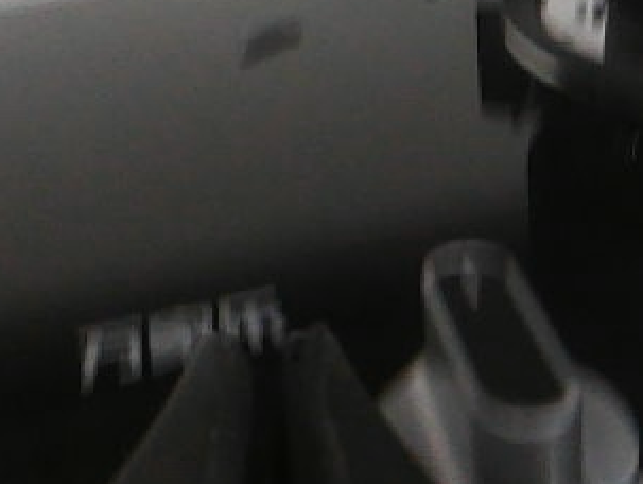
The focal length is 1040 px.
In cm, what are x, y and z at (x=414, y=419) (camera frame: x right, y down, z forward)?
(1.5, 2.8, 17.7)

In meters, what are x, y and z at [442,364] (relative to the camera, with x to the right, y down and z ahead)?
(0.019, 0.019, 0.167)

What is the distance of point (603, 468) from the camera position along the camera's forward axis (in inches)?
6.51

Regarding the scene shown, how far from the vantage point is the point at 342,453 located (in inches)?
3.52

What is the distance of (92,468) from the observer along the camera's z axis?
8.21 inches

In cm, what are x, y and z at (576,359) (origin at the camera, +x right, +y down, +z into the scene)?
(5.2, 2.3, 22.2)

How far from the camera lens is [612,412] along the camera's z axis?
17.4cm

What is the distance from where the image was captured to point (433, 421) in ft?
0.57

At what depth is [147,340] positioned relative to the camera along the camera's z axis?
0.792 ft

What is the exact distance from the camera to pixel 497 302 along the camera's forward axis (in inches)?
6.66

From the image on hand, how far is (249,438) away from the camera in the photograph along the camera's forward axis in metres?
0.10

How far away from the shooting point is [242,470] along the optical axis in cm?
8.9
